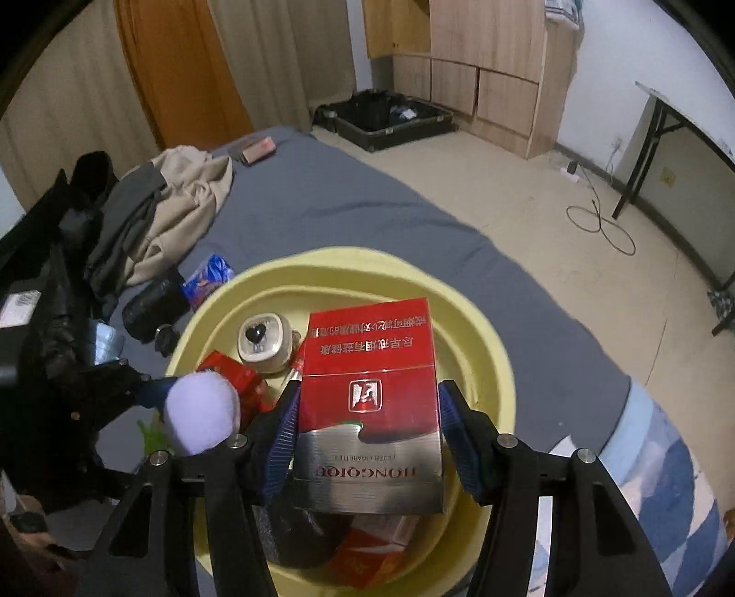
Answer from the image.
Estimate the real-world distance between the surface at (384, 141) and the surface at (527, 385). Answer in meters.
I get 1.309 meters.

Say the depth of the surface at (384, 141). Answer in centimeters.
It's 116.5 centimeters away.

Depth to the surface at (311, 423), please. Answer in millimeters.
The surface at (311, 423) sits about 110 millimeters away.

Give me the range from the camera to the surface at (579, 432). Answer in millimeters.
It's about 155 millimeters away.

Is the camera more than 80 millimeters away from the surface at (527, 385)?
yes

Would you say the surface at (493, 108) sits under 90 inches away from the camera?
yes

